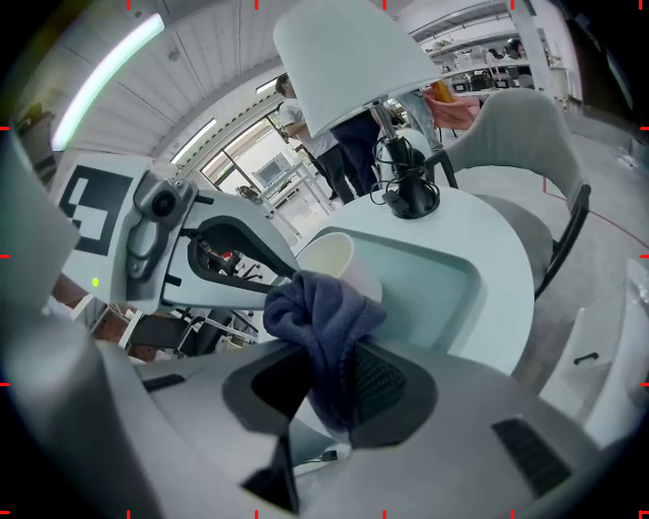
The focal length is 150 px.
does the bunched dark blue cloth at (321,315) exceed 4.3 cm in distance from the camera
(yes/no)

yes

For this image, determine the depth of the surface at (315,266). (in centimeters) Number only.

17.8

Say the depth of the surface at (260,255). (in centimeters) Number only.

11.6

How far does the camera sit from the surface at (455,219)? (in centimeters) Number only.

19.4

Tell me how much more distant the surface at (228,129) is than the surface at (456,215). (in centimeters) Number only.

273.4

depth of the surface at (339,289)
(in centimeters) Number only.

10.1

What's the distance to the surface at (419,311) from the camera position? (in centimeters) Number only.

15.3

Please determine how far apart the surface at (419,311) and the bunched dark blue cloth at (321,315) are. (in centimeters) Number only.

12.5

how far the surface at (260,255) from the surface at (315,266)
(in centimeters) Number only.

7.5

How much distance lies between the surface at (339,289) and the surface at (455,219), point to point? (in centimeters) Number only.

22.8

